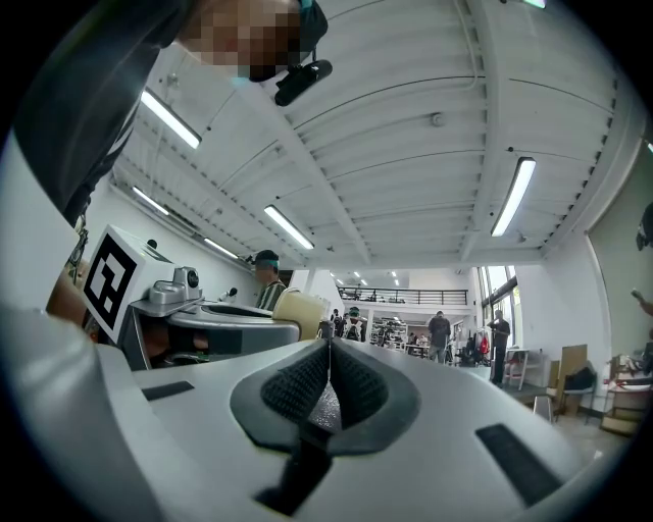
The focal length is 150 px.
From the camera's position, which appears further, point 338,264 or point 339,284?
point 339,284

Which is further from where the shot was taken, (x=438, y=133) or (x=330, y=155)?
(x=330, y=155)

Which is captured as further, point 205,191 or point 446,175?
point 205,191

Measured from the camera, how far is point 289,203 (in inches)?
115.33

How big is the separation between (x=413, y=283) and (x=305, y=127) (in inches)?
203.83

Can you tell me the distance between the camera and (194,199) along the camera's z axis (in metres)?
3.256

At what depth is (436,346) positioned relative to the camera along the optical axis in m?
3.016

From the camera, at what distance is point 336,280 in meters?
5.252

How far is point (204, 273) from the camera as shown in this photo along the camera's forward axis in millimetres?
4602

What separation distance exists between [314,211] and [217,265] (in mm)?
4445

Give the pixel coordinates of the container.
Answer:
(299, 311)

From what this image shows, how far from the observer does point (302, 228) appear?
141.88 inches

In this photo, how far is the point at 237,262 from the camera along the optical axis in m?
5.393

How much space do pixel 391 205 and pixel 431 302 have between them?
13.015 ft

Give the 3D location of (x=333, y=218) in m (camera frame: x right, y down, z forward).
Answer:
(0.080, -0.848, 3.093)

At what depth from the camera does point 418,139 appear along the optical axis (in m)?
1.385

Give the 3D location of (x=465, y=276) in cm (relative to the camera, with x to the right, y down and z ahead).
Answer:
(470.2, 58.6, 425.2)

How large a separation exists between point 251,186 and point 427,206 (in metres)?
3.217
